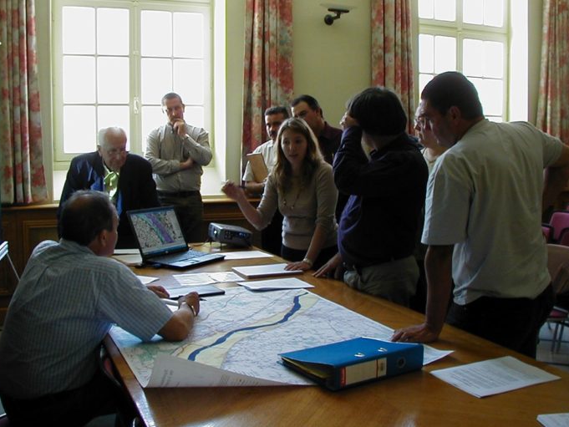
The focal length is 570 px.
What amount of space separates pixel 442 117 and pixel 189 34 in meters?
4.10

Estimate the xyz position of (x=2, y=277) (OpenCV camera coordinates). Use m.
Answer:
(-2.11, 0.48, 4.28)

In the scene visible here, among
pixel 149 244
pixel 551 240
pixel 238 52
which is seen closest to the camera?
pixel 149 244

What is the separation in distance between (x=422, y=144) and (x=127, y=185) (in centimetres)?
180

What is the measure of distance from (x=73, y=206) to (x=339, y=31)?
4.17m

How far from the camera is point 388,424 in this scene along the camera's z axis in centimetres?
109

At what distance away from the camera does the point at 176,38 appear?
17.0ft

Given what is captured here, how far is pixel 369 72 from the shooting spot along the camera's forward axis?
18.1 feet

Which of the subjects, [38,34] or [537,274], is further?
[38,34]

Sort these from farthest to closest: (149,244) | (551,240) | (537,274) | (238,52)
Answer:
1. (238,52)
2. (551,240)
3. (149,244)
4. (537,274)

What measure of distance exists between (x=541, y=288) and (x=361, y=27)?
4.31m

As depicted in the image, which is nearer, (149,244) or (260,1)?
(149,244)

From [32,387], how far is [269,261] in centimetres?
134

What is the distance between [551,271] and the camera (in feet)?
9.33

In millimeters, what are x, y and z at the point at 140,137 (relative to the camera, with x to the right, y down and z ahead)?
(-1274, -674, 5078)

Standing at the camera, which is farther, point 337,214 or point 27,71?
point 27,71

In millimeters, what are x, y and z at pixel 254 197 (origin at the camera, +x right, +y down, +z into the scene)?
(-262, -138, 4987)

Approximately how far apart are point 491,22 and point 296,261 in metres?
4.99

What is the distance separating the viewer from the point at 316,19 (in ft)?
17.3

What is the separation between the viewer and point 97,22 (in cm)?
495

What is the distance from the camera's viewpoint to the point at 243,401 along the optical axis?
47.0 inches

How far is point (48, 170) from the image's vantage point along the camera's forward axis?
4.56 metres

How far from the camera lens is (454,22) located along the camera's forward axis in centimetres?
626
